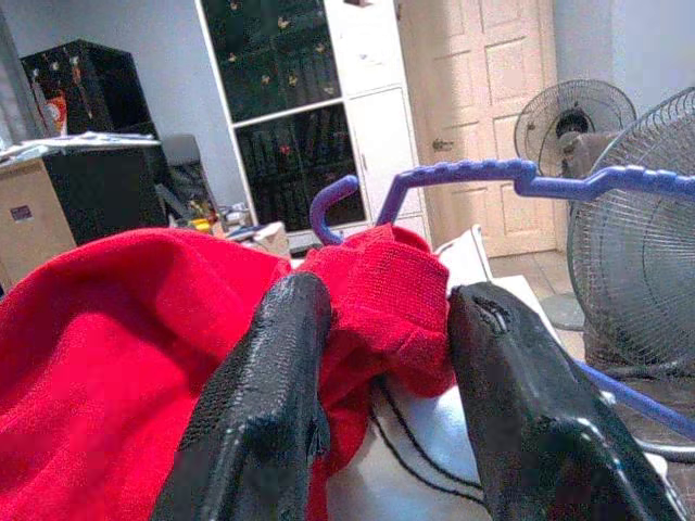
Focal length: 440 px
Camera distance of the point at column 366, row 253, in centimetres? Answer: About 10.5 centimetres.
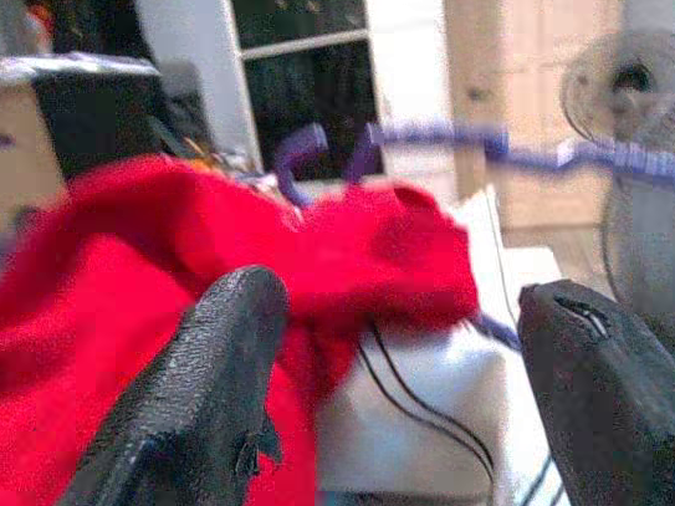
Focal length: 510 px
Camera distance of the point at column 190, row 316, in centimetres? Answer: About 7.9 centimetres.
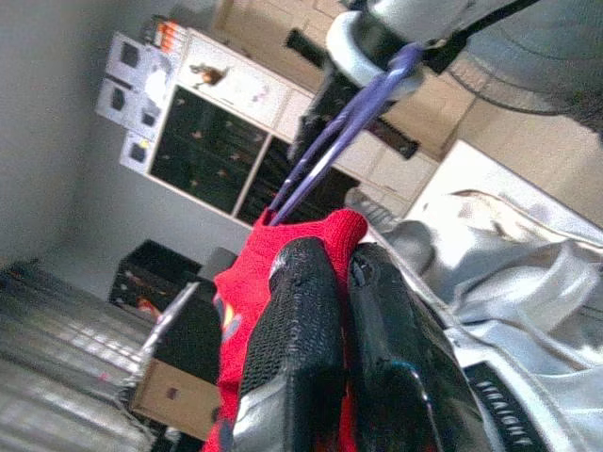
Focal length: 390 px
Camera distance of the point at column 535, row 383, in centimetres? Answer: About 18.7 centimetres.
